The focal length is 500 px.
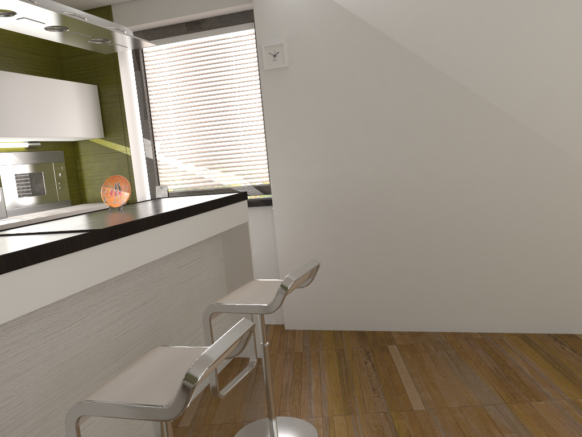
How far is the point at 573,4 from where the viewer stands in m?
3.05

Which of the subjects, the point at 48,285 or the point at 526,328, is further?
the point at 526,328

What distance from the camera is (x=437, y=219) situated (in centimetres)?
348

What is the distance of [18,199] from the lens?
12.4 ft

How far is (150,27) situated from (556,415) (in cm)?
389

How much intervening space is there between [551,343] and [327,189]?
1.78m

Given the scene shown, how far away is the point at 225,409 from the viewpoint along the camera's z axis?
9.07ft

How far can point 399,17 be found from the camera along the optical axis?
335 cm

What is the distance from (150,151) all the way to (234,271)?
1.57 meters

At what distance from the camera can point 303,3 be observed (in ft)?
11.5

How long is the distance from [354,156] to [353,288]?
0.96m

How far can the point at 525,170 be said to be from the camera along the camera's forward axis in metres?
3.27

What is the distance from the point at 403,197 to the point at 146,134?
88.9 inches

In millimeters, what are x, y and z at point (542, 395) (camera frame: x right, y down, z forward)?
(1294, 911, 2594)

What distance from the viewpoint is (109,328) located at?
7.36 feet

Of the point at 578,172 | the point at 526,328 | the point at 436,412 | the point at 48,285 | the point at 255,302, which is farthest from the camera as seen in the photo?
the point at 526,328

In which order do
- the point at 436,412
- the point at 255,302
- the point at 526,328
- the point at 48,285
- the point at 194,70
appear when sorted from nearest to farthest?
the point at 48,285 → the point at 255,302 → the point at 436,412 → the point at 526,328 → the point at 194,70

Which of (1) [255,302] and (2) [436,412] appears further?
(2) [436,412]

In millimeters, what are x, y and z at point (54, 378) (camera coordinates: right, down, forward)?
(-900, 608, 1916)

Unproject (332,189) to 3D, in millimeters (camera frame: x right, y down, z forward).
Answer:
(303, -208, 3658)

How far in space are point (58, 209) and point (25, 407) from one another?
2.56 meters

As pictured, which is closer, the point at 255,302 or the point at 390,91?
the point at 255,302

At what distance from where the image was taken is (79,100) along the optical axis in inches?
157
